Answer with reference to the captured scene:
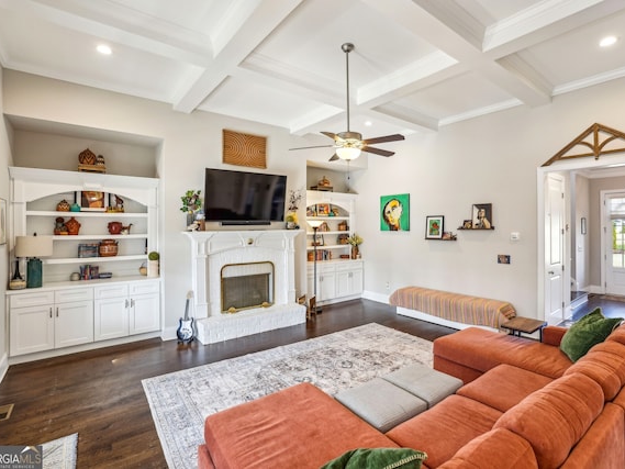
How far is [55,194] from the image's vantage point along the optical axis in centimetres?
458

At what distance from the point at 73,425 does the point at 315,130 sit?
469 cm

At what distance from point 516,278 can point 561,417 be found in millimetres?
3912

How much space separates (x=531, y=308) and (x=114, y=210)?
6.02 meters

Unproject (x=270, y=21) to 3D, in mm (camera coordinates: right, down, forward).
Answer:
(-327, -1688, 2666)

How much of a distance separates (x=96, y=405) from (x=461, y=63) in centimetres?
468

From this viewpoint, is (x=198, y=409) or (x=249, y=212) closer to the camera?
(x=198, y=409)

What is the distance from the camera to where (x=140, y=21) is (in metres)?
2.86

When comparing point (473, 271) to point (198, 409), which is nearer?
point (198, 409)

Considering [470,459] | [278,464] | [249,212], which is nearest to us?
[470,459]

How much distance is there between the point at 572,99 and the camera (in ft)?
13.5

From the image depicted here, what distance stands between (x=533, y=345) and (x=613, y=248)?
625 centimetres

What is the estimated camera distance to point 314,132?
5.68m

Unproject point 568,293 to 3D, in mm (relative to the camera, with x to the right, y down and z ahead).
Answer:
(4146, 960, 5273)

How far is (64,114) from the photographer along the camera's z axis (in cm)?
403

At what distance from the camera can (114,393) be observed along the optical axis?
10.7 ft

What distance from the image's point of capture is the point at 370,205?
7.00m

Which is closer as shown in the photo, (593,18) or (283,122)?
(593,18)

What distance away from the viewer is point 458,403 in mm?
2049

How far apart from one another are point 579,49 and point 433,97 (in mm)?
1642

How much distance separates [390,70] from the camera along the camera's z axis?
379 centimetres

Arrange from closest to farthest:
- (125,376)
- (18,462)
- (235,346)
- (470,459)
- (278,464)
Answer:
(470,459) < (278,464) < (18,462) < (125,376) < (235,346)

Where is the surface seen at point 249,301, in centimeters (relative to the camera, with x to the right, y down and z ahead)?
(-100, 108, 542)
